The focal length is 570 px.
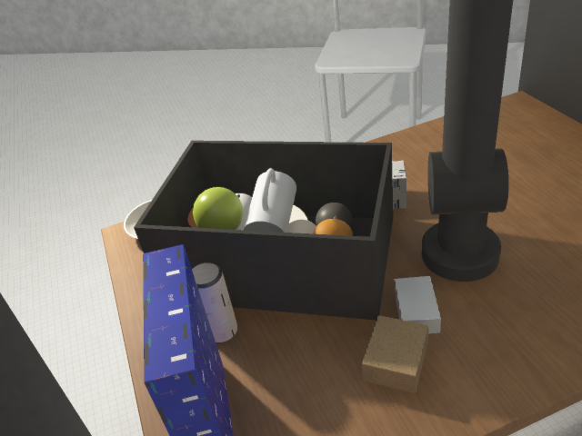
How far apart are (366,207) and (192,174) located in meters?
0.338

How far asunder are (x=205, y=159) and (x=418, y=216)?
42.6 cm

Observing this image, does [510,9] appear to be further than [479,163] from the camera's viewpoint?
No

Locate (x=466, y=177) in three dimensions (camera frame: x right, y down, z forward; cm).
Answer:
(26.2, -6.0, 84.7)

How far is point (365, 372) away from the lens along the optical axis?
81.1 centimetres

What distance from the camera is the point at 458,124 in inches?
31.42

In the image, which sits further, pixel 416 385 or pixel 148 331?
pixel 416 385

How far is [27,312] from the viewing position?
2.120m

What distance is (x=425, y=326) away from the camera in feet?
2.745

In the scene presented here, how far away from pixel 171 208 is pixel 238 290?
197mm

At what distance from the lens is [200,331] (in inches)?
26.80

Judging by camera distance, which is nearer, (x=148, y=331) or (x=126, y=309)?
(x=148, y=331)

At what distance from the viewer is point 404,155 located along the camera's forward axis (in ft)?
4.146

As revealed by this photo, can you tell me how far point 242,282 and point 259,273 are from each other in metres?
0.041

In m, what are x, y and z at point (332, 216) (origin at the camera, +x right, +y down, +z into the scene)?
(0.073, -0.002, 0.999)

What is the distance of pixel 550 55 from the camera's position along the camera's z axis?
1.292 m

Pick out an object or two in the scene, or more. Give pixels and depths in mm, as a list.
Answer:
- box [181, 350]: 587 mm
- can [215, 301]: 854 mm

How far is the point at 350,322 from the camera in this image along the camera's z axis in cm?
91.4
